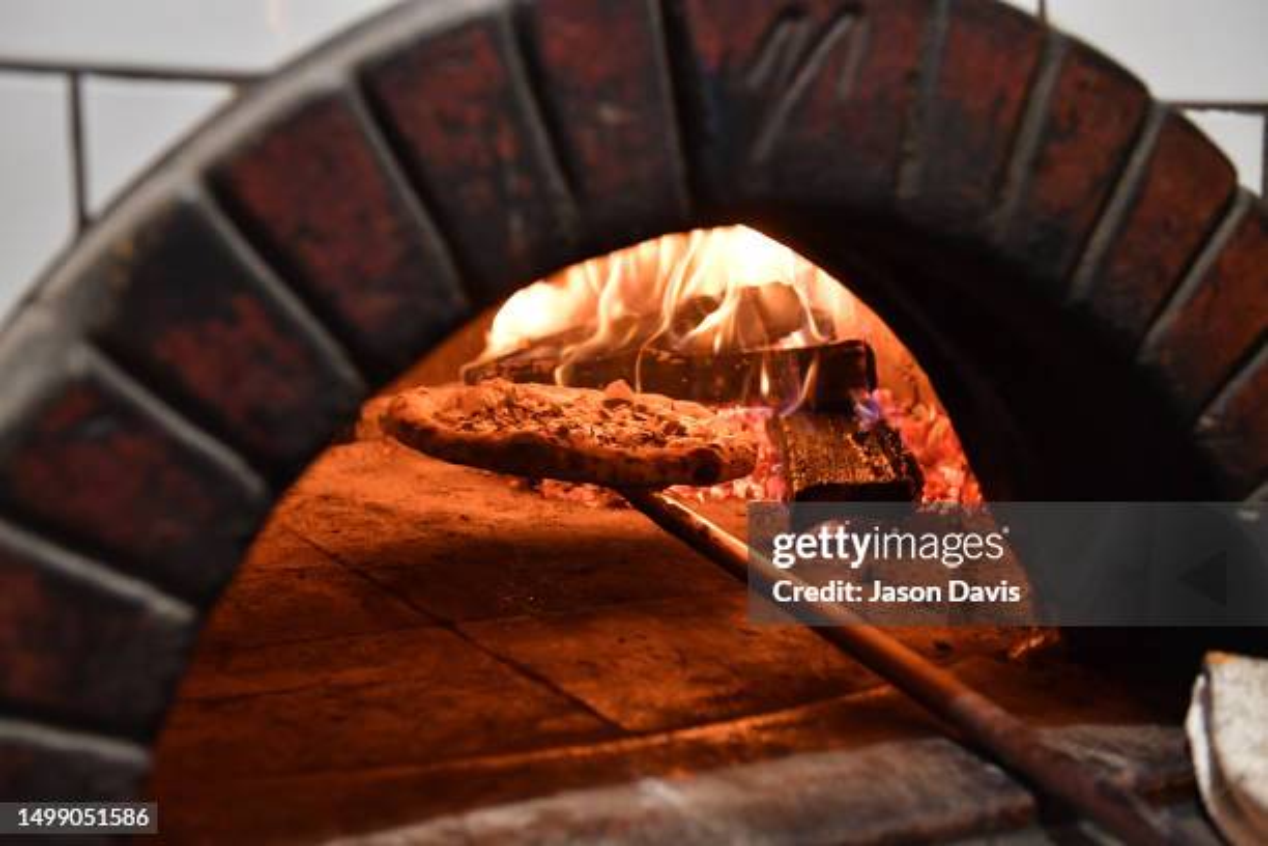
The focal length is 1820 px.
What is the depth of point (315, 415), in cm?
112.6
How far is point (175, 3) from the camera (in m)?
1.132
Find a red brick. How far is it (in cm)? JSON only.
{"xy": [218, 336], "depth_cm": 110.2}
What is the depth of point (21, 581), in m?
1.078
